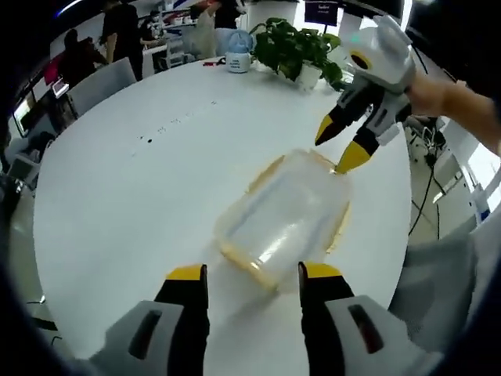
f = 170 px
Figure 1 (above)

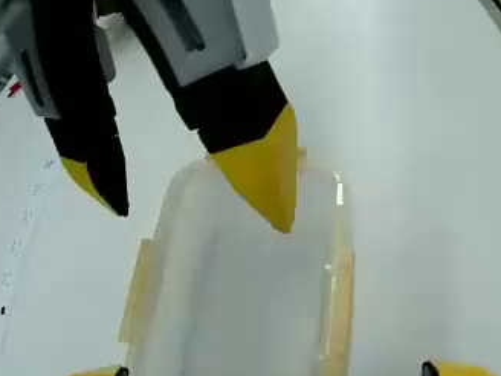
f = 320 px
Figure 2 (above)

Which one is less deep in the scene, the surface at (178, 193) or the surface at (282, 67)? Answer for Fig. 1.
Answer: The surface at (178, 193).
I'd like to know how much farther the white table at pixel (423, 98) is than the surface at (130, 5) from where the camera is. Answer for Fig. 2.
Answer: 197 mm.
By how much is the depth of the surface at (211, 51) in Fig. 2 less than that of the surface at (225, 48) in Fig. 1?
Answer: 462 mm.
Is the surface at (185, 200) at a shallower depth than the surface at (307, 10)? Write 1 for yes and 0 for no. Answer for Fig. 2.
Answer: 1
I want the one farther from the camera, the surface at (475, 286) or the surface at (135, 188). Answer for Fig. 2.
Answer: The surface at (135, 188).
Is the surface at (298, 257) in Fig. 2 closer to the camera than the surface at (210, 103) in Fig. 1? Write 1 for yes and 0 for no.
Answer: 1
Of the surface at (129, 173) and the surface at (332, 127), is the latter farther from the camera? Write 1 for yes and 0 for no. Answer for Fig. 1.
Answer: 0
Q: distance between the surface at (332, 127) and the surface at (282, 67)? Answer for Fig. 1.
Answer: 457 mm.
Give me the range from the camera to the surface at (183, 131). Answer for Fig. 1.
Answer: 333 mm.
